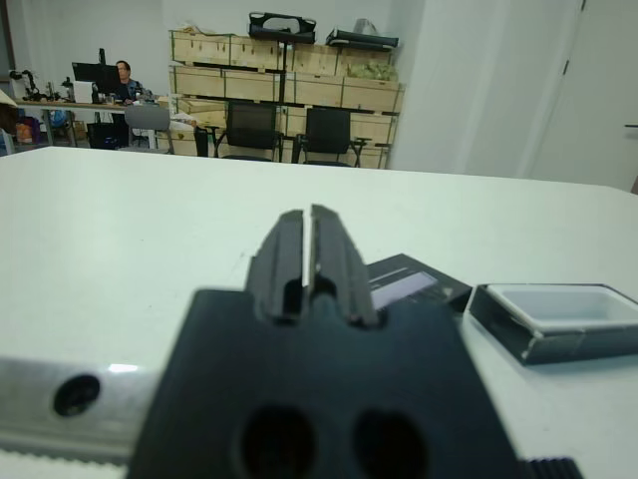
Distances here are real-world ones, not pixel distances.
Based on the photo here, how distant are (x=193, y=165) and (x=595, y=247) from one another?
2.050 ft

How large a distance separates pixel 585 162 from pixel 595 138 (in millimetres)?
200

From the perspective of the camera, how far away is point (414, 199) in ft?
1.569

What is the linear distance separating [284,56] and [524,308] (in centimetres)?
332.9

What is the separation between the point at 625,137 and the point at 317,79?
2570 millimetres

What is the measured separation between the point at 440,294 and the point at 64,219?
33.5 cm

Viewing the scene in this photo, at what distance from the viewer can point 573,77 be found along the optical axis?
8.317 ft

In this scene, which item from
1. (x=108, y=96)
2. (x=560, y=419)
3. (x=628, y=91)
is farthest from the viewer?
(x=108, y=96)

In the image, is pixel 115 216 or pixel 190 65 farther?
pixel 190 65

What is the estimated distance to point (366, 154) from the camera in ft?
9.961

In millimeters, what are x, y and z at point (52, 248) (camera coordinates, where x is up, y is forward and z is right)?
(-6, 229, -196)

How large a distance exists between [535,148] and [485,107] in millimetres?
674

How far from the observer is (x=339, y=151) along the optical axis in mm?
2743

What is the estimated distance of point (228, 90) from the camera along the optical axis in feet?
9.748

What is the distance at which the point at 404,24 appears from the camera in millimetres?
2791

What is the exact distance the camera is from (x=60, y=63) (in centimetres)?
311.3

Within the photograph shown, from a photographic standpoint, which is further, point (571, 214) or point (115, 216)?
point (571, 214)

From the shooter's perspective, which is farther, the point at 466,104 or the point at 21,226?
the point at 466,104

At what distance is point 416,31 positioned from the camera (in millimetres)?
2612

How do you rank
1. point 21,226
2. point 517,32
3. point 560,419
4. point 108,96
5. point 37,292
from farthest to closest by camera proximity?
point 108,96 > point 517,32 > point 21,226 > point 37,292 > point 560,419

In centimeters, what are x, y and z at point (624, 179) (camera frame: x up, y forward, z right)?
(47.6, 217.4, 248.2)

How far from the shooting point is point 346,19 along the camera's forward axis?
2954mm

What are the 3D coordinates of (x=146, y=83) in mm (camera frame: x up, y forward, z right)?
(1716, 3190, -1691)
